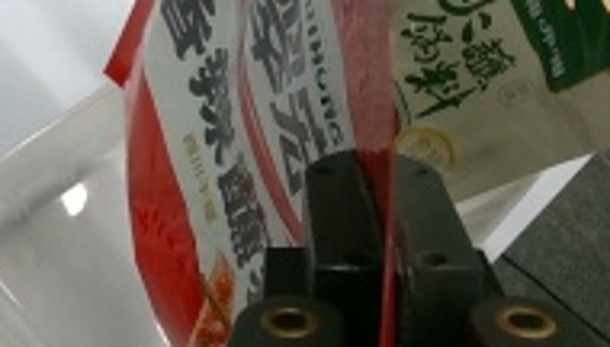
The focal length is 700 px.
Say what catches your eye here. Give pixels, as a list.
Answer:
- clear plastic tub (24,252)
- red snack packet (242,85)

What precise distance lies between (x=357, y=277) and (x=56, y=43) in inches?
11.35

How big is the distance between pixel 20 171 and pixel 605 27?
0.244 meters

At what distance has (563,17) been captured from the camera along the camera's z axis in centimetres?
24.9

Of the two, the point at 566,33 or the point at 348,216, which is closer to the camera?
the point at 348,216

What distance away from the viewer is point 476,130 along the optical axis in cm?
30.3

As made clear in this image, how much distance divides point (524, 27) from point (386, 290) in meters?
0.221

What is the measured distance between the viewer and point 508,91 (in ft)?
0.950

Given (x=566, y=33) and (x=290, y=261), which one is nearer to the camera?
(x=290, y=261)

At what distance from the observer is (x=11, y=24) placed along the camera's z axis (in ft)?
1.062

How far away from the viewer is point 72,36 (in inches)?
13.11

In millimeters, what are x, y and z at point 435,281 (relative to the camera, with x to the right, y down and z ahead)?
(15, 12, 78)

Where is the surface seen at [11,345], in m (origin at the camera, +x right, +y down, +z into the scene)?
(-0.122, 0.071, 0.288)

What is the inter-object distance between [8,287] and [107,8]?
14.2 cm

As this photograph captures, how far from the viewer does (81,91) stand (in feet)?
1.077

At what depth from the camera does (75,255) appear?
308mm

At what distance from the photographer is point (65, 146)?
1.044ft

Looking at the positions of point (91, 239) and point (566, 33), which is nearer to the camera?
point (566, 33)
